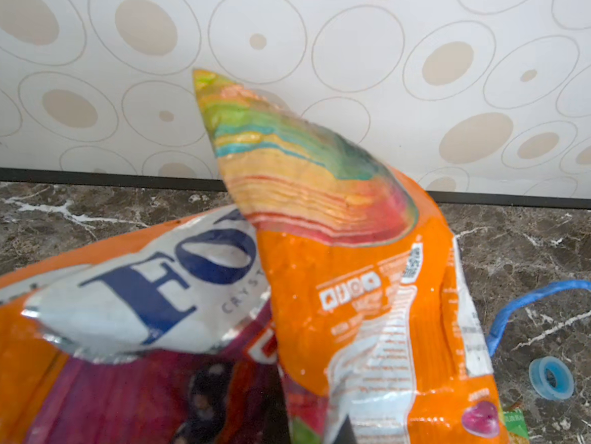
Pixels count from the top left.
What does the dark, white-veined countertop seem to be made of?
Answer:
It seems to be made of marble or a similar stone.
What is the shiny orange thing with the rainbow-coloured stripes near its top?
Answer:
A plastic packet
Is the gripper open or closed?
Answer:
Can't tell; the gripper isn't clearly visible
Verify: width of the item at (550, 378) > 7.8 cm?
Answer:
no
